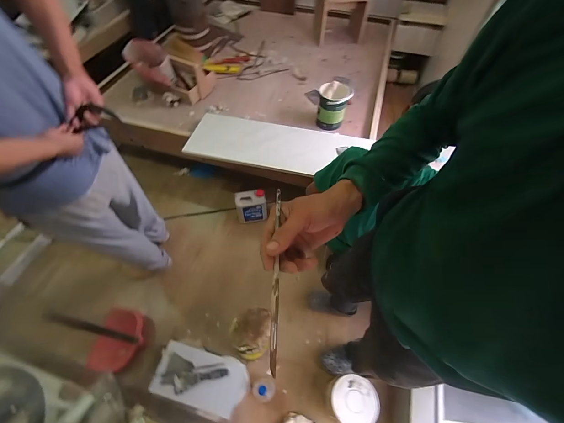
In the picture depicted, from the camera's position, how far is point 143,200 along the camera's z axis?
128.9 cm

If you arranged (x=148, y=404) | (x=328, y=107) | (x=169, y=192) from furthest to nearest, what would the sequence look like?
(x=169, y=192) → (x=328, y=107) → (x=148, y=404)

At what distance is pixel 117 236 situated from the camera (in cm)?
106.1

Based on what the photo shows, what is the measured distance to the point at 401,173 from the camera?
392 millimetres

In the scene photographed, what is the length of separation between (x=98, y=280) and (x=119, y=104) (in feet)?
3.862

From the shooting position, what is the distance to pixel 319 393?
1.188 metres

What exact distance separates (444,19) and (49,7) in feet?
8.201

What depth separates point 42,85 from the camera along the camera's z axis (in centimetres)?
64.1

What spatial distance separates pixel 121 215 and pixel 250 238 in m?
0.772

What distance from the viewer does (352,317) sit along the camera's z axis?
1.297 meters

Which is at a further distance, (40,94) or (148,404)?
(148,404)

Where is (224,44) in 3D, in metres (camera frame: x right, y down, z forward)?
(-0.494, -1.425, 2.216)

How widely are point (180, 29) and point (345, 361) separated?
2509 millimetres

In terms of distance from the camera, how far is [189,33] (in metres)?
2.034

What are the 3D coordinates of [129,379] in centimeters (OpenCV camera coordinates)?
(-69.2, 76.2, 117.2)

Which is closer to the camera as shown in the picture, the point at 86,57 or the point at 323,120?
the point at 323,120

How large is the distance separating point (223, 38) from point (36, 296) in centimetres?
229.4

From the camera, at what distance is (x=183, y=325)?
1364mm

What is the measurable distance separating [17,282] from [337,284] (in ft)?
5.308

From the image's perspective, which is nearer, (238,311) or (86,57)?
(238,311)

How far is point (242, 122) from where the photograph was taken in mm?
1525

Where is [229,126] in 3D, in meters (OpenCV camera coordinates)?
(-0.298, -0.485, 1.474)

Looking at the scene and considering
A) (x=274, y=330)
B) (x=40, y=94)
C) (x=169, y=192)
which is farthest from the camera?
(x=169, y=192)
